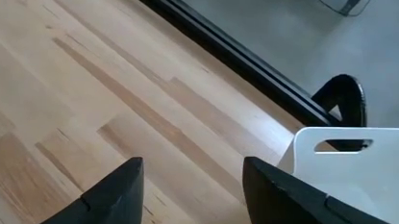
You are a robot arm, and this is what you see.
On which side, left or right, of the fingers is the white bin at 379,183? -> Right.
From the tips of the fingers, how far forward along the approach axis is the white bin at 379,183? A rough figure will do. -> About 6 inches.
